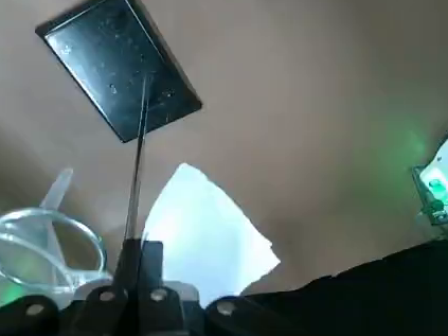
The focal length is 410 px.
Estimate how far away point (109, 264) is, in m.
0.790
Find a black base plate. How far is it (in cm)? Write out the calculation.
Location: (106, 39)
Opposite edges: (80, 3), (155, 128)
Apparent size = √((155 − 80)² + (128 − 3)²) = 146 px
Actual size ≈ 20.1 cm
Distance = focal length × actual size ÷ apparent size = 410 × 20.1 ÷ 146 = 56.4 cm
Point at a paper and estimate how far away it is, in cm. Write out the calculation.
Location: (216, 251)
Opposite edges: (158, 197), (243, 289)
Apparent size = √((243 − 158)² + (289 − 197)²) = 125 px
Actual size ≈ 5.4 cm
Distance = focal length × actual size ÷ apparent size = 410 × 5.4 ÷ 125 = 17.7 cm
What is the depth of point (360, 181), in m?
0.671
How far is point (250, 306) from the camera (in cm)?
10.2
